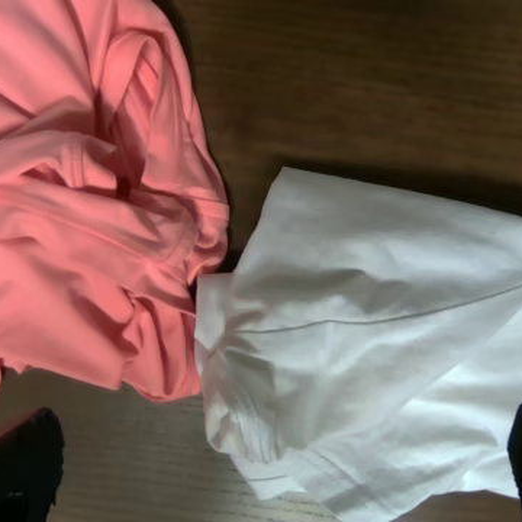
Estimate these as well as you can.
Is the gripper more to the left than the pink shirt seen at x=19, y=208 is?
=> No.
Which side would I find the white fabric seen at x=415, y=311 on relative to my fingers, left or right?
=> right
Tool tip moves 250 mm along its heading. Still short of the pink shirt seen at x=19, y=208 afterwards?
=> No.
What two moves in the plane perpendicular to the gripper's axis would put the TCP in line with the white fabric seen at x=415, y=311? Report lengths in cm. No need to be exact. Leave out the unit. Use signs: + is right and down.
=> [7, 5]
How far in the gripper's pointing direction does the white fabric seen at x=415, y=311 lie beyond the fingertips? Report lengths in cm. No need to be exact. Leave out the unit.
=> 12
